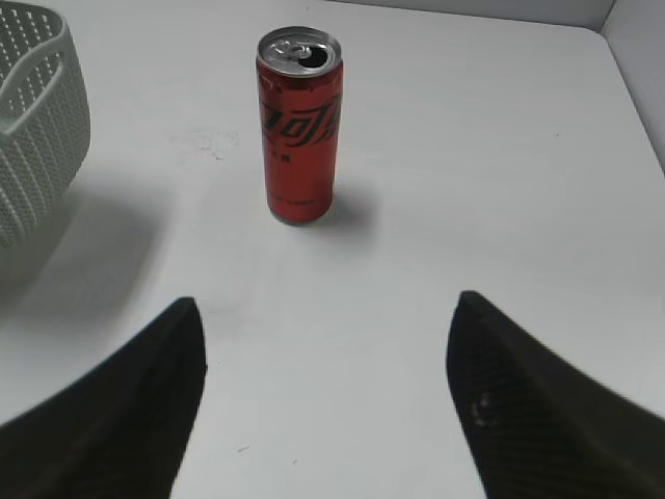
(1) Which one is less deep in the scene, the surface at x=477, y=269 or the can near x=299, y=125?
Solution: the can near x=299, y=125
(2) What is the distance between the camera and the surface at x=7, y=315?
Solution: 34.2 cm
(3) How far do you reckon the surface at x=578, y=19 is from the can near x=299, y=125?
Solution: 48.1 cm
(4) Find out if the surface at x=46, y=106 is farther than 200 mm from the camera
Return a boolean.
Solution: true
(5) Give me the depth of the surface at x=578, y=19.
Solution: 62.9 cm
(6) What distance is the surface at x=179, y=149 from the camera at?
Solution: 45.4 cm
